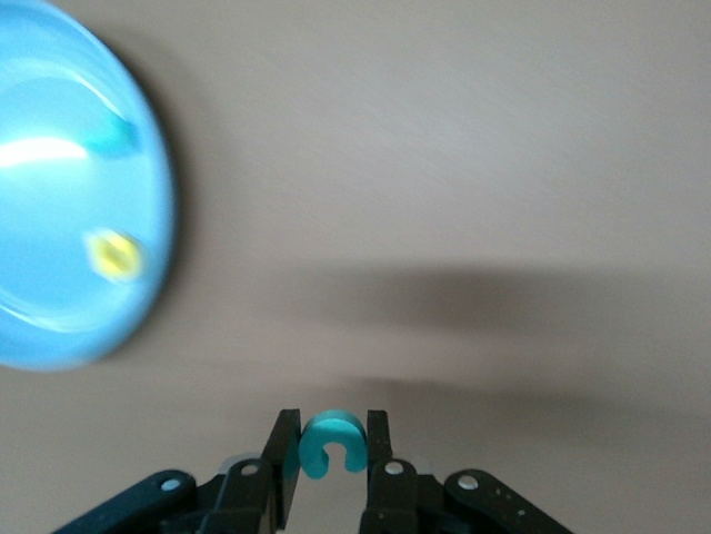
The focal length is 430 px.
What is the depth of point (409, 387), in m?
0.224
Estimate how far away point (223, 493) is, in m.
0.105
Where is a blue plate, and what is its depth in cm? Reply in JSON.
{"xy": [87, 203], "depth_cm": 24.3}
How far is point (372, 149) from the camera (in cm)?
21.1
